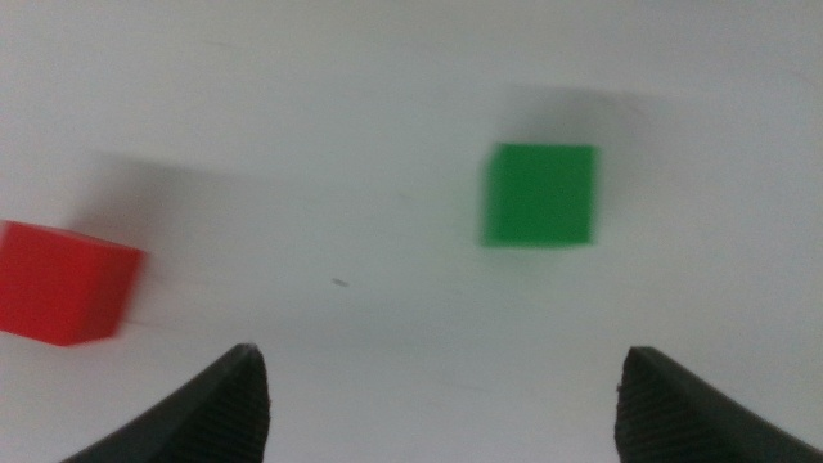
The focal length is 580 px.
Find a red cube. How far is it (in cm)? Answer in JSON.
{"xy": [64, 283], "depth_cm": 26.9}
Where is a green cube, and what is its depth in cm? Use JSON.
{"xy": [540, 193], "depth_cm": 29.4}
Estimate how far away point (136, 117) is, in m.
0.334
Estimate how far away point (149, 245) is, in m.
0.329
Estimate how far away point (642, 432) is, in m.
0.106
